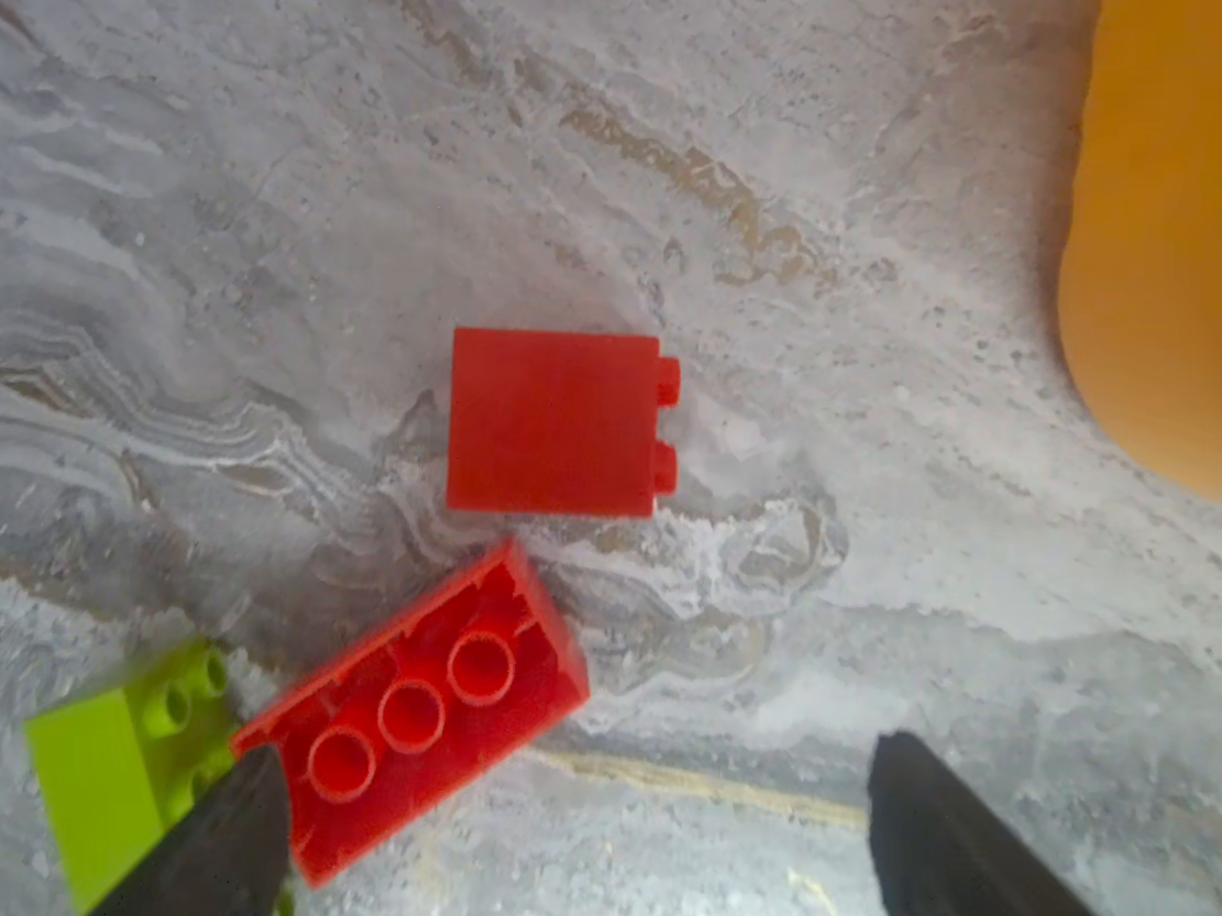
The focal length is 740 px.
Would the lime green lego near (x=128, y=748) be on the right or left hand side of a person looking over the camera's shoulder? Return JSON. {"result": "left"}
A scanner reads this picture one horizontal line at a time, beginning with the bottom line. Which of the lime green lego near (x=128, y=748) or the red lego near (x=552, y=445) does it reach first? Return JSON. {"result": "the lime green lego"}
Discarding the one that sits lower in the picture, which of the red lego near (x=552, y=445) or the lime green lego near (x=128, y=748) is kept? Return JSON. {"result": "the red lego"}
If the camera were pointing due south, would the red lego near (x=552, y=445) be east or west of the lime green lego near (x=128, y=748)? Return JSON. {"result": "west"}
